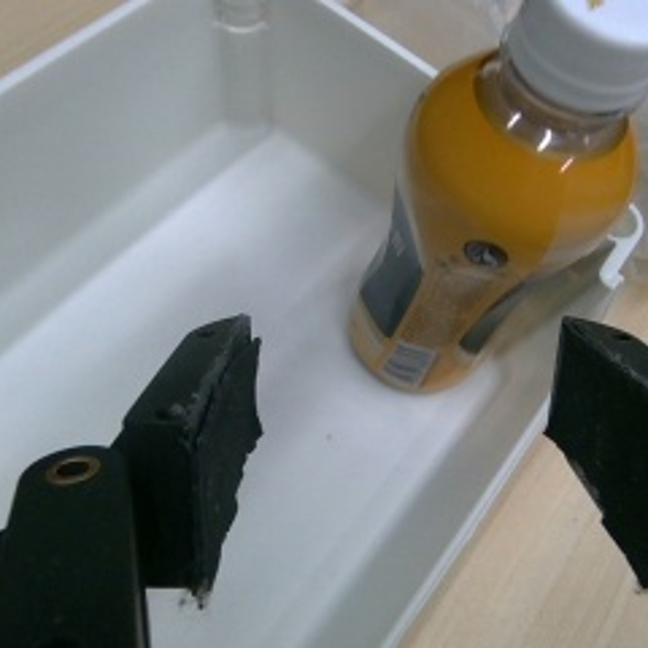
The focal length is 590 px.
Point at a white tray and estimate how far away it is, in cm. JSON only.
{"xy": [144, 195], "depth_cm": 26.6}
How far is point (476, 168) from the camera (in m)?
0.132
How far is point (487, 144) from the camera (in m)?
0.130
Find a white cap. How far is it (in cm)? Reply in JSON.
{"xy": [587, 47], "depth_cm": 10.6}
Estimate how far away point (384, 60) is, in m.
0.222
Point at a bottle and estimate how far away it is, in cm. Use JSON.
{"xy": [519, 166], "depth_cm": 12.8}
